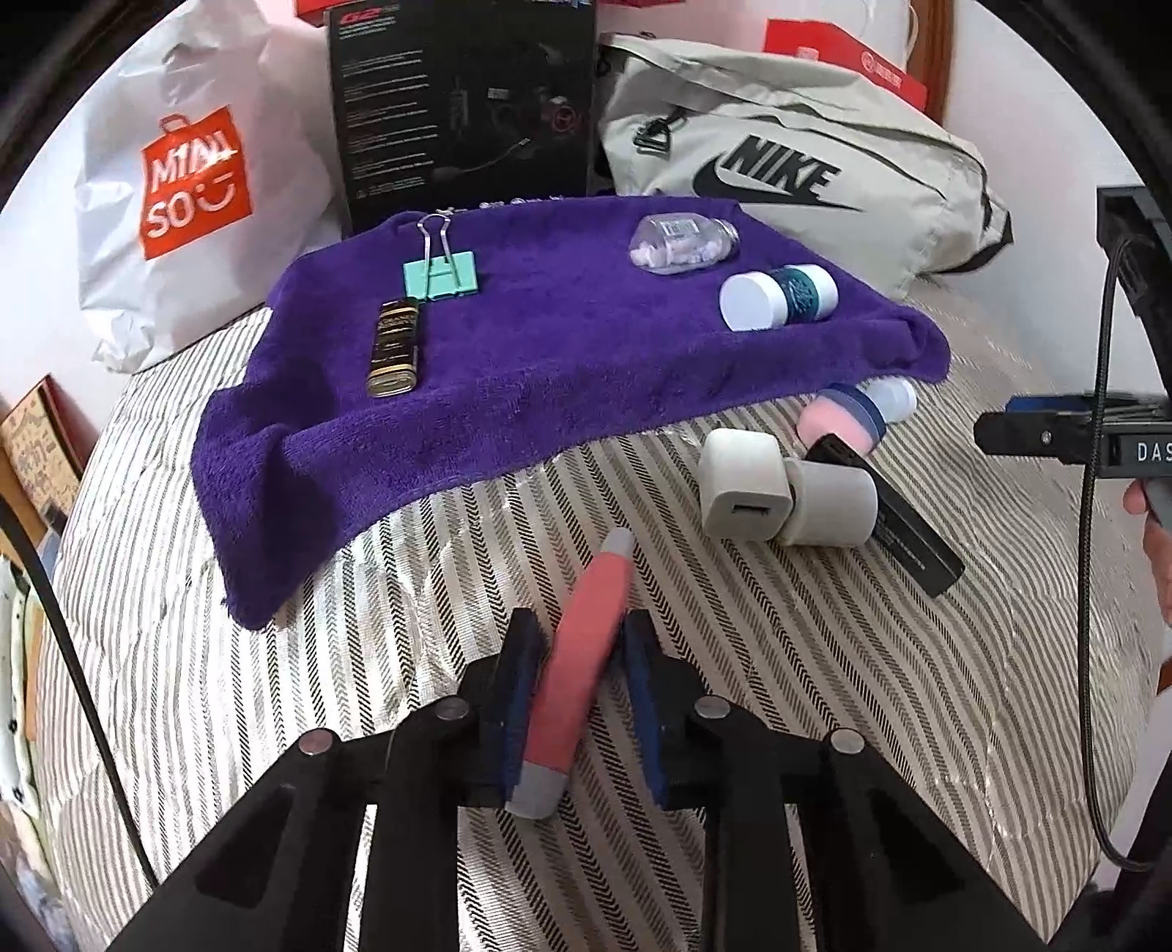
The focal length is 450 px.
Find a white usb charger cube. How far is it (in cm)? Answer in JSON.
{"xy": [745, 495], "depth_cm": 13.1}
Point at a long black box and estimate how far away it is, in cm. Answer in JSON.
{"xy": [901, 512], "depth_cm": 13.3}
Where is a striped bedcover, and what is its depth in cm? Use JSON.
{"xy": [806, 696], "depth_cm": 11.4}
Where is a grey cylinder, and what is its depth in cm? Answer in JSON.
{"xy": [831, 504], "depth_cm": 12.7}
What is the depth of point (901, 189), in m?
0.218
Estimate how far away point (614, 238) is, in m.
0.285
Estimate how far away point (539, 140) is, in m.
0.276
